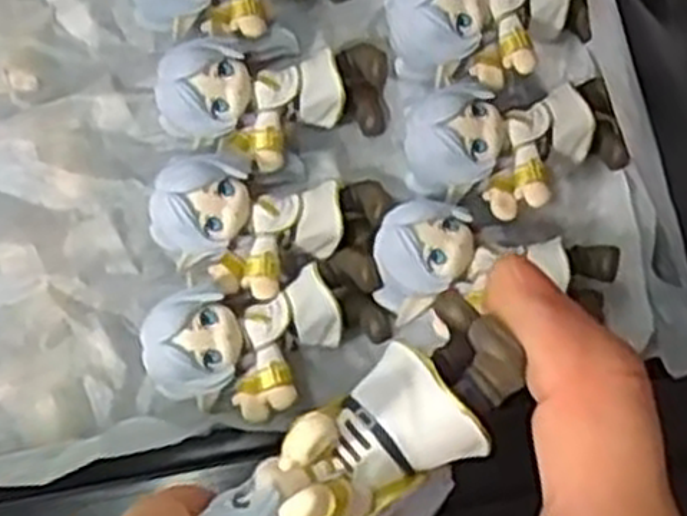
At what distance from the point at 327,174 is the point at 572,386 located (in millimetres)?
159

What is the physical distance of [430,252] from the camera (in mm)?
269

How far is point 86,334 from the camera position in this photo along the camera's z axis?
0.963 ft

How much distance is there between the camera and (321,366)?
28.9cm

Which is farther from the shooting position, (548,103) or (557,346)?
(548,103)

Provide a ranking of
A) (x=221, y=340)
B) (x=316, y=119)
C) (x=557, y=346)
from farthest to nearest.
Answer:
(x=316, y=119) > (x=221, y=340) > (x=557, y=346)

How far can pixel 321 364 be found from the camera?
0.949ft

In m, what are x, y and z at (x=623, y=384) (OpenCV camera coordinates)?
(0.041, 0.019, 0.154)

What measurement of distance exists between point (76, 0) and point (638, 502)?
0.758 feet

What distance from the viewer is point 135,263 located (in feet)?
0.974

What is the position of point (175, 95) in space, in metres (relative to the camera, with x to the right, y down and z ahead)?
(-0.045, -0.044, 0.281)

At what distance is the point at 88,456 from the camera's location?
27.0 centimetres

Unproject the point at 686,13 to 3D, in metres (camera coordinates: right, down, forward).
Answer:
(0.097, -0.069, 0.290)

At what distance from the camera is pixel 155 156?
30.6cm

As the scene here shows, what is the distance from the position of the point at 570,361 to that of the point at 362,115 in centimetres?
15.9

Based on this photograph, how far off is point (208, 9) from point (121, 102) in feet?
0.124

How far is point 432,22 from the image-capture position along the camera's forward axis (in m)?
0.276

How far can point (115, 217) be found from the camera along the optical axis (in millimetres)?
304

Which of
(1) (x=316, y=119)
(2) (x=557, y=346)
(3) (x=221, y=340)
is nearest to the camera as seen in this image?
(2) (x=557, y=346)

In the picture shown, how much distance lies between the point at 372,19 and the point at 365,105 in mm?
29

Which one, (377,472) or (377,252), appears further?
(377,252)

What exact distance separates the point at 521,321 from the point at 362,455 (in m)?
0.032

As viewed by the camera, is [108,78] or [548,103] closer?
[548,103]
